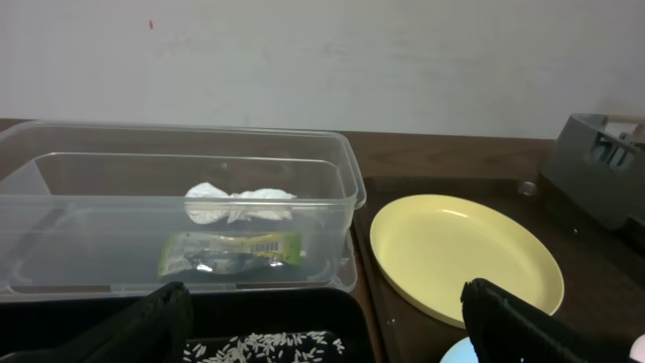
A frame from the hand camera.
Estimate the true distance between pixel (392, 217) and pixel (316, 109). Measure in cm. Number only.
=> 29.3
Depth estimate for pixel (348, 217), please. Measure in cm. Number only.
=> 26.4
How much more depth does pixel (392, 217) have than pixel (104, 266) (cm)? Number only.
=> 10.4
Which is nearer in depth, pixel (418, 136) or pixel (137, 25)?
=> pixel (137, 25)
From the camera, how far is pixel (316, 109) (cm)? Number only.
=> 59.5
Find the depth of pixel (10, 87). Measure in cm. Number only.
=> 53.8
